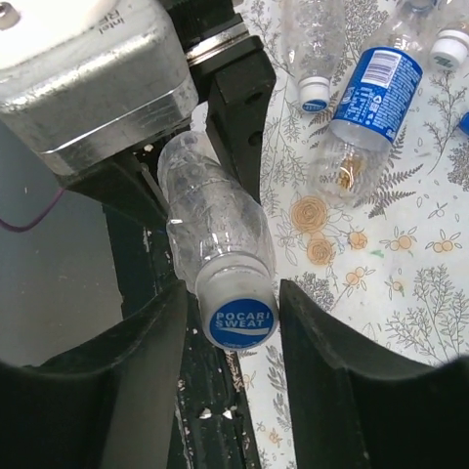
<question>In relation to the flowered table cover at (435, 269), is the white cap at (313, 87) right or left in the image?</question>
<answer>left</answer>
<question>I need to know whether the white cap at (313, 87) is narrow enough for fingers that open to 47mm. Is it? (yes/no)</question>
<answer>yes</answer>
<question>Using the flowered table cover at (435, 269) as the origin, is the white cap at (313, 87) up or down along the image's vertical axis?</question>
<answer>up</answer>
